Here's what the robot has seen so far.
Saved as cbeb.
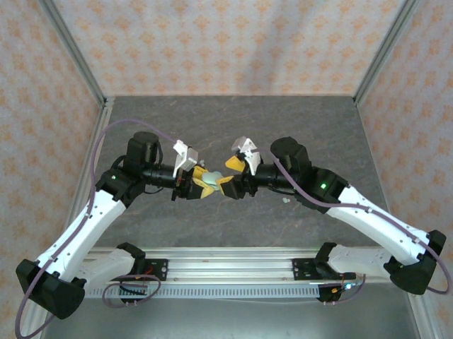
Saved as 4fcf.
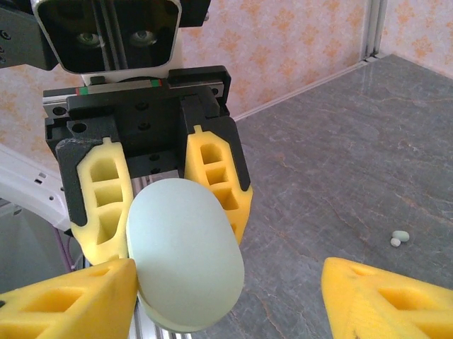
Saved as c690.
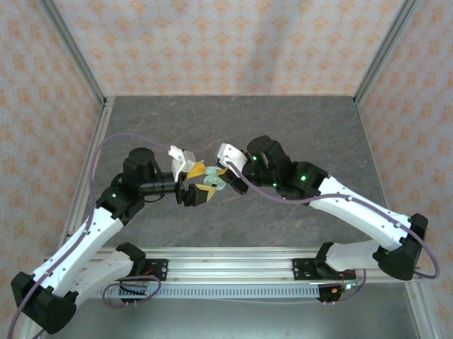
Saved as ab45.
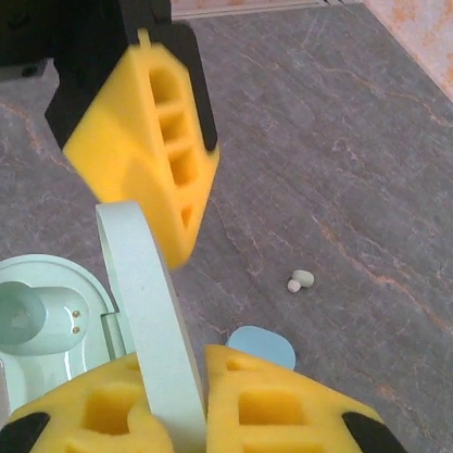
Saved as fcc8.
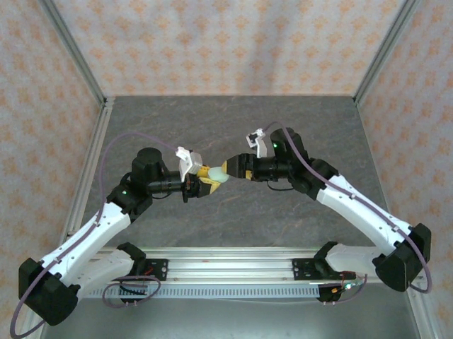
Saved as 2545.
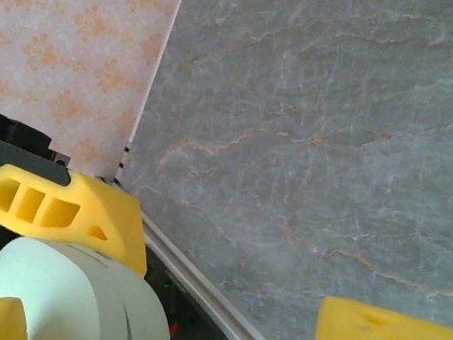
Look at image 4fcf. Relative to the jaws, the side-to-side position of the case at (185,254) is 0.016 metres to the left.
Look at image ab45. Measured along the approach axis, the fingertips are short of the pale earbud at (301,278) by 0.272 metres.
